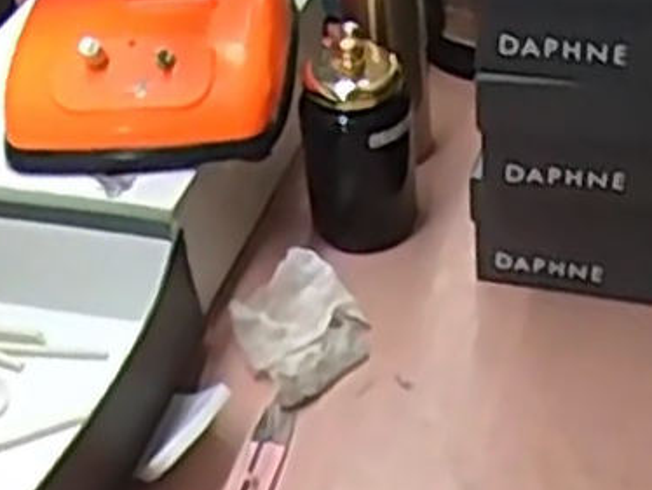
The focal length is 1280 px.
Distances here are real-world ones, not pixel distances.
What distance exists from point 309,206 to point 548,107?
23.3cm

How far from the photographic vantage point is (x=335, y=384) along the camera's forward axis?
32.20 inches

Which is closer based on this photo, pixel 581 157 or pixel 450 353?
pixel 581 157

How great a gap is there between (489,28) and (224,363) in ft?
0.932

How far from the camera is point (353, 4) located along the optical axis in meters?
0.907

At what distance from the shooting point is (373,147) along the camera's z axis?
84.7 centimetres

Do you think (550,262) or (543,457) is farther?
(550,262)

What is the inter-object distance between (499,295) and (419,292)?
56 mm

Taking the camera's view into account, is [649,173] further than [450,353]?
No

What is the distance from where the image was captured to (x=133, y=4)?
2.729ft

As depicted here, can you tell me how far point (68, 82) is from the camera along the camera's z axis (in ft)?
2.671

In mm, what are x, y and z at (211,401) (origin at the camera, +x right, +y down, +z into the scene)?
(-69, 95, 787)

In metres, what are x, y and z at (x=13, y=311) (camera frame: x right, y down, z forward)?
(-0.211, 0.044, 0.879)

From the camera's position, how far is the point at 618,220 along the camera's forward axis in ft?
2.586

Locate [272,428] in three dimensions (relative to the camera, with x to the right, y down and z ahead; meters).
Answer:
(-0.032, 0.112, 0.795)

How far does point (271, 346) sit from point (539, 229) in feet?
0.614

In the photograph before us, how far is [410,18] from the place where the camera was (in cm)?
91.7

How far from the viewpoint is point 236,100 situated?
81.1cm

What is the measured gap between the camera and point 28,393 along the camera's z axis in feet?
2.742

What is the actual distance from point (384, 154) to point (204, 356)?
0.598 ft

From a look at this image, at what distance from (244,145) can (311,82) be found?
0.075 m
